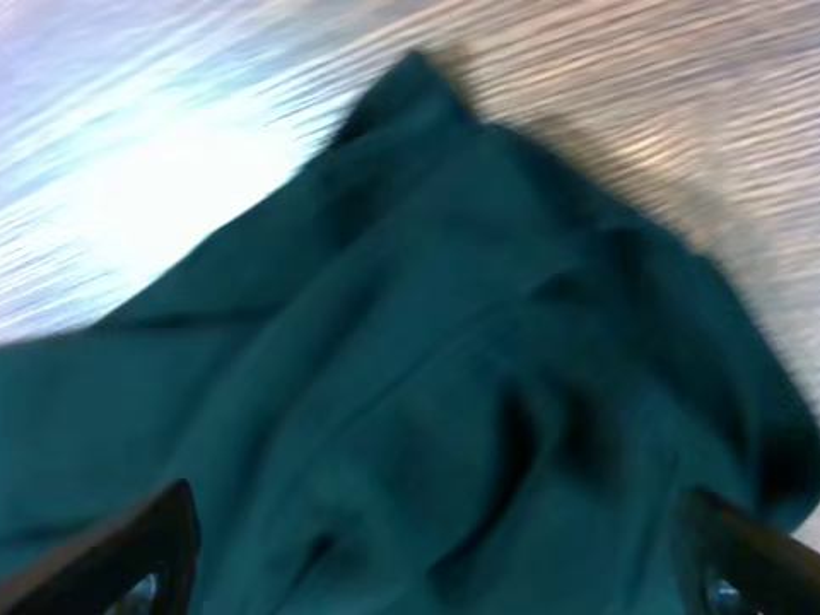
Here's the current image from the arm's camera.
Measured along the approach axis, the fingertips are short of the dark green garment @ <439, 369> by 2.6 in.
